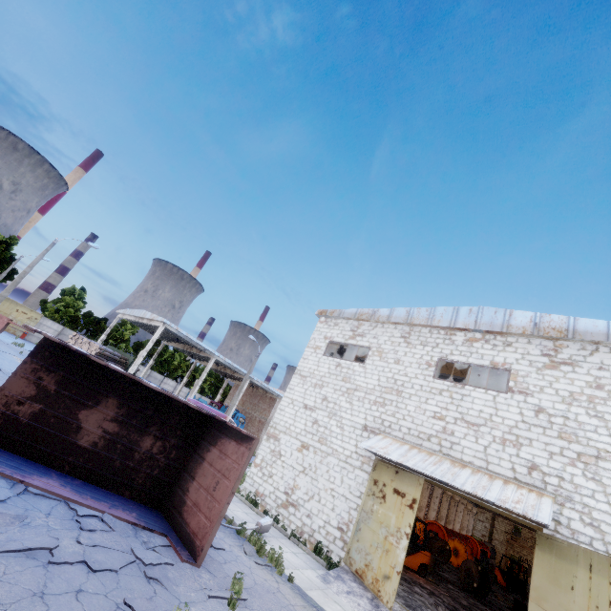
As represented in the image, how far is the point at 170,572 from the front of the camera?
6.57 meters

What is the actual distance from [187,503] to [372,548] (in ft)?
22.8

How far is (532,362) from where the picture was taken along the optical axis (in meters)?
12.1

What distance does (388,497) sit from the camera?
1156cm

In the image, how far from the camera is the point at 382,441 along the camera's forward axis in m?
12.8

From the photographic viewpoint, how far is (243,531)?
35.0ft

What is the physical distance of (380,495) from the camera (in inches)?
470

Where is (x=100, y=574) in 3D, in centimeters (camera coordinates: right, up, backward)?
(-376, -493, -561)

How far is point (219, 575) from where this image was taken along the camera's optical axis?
7.40 m

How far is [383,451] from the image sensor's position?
11.9m

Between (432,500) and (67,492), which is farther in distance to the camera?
(432,500)

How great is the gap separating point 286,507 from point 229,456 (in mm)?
7652

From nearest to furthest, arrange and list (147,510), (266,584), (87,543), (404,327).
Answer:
(87,543) → (266,584) → (147,510) → (404,327)

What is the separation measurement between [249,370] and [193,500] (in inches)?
723

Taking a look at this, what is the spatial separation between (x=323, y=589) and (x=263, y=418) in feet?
116

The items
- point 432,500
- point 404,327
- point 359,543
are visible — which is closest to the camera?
point 359,543

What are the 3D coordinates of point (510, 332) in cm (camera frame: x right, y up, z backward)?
(865, -115, -1291)

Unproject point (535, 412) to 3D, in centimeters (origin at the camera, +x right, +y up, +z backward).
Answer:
(837, -392, -1114)

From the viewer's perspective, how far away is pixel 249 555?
9.41 m

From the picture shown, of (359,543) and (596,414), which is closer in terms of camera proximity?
(596,414)

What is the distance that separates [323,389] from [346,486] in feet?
15.8

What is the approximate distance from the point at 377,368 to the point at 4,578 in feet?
45.4

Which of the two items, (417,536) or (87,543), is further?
(417,536)
